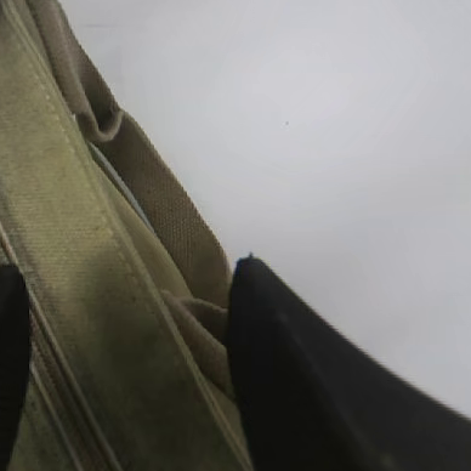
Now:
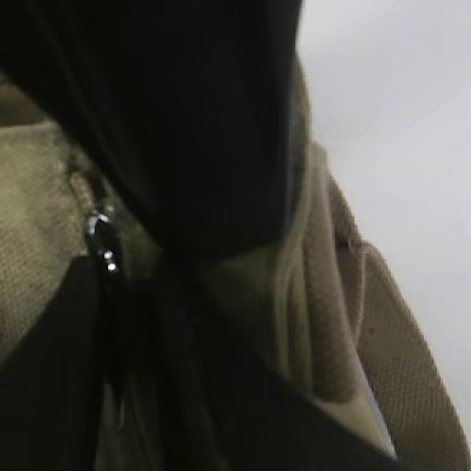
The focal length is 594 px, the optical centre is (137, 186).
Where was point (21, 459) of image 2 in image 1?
on the gripper
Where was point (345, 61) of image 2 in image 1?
[144, 3]
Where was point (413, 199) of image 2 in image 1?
[208, 106]
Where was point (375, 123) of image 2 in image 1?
[173, 50]
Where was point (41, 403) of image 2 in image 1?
on the gripper
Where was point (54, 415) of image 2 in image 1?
on the gripper
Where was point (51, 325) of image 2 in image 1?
on the gripper
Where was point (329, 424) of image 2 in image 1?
on the gripper
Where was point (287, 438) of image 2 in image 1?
on the gripper
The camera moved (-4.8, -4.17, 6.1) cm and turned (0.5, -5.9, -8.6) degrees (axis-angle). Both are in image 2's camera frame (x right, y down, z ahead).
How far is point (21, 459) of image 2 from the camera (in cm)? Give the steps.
Match in image 1: it moves with the camera, so can't triangulate
Depth ≈ 6.1 cm
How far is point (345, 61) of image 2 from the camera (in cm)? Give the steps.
Match in image 1: (144, 3)
Lens distortion: small
With the camera's turn undone = (144, 3) rotated by (-0.5, 5.9, 8.6) degrees = (232, 15)
Disparity in x = 232 − 345 = -113 px
Pixels from centre = 232 − 137 = 95 px
Depth = (focal length × move right − pixels from centre × move ahead) ÷ disparity = (594 × (-4.8) − 95 × 6.1) ÷ (-113) = (-2851.2 − 579.5) ÷ (-113) = -3430.7 ÷ (-113) = 30.4 cm
